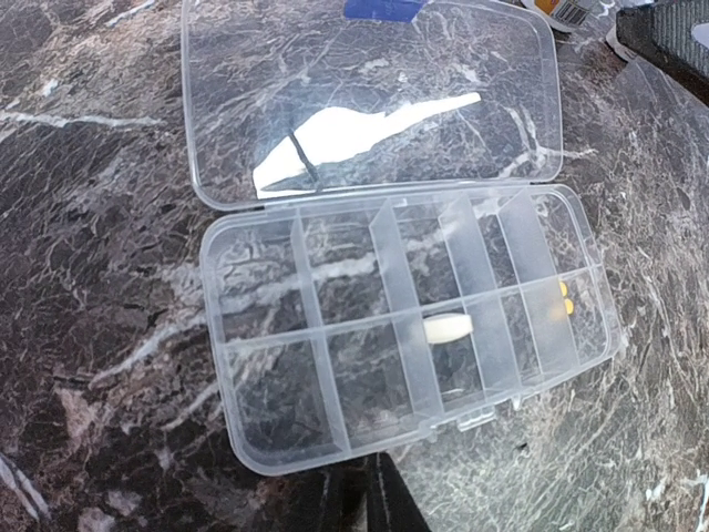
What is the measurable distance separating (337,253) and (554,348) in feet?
0.280

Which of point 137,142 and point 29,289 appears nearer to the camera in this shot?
point 29,289

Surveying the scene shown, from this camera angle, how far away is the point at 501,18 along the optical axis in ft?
0.585

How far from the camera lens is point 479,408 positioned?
109 mm

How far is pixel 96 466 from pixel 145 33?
0.534 feet

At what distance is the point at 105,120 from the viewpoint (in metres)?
0.111

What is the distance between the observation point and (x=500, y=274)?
0.125m

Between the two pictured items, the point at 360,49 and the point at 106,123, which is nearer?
the point at 106,123

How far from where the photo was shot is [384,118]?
0.440ft

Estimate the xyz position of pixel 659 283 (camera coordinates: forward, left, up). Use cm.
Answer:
(14.6, -15.8, -0.8)

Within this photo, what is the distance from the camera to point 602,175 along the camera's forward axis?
0.509 ft

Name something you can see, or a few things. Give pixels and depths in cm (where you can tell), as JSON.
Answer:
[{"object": "white oblong pill", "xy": [449, 328], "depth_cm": 11.5}, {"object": "clear pill organiser", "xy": [410, 334]}]

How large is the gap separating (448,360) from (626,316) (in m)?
0.094

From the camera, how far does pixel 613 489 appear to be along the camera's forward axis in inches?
4.34

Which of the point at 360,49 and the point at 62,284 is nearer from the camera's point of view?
the point at 62,284

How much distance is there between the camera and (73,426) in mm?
84

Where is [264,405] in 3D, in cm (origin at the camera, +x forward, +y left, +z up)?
(9.8, 2.2, -3.8)

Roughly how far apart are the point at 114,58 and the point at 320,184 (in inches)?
4.13
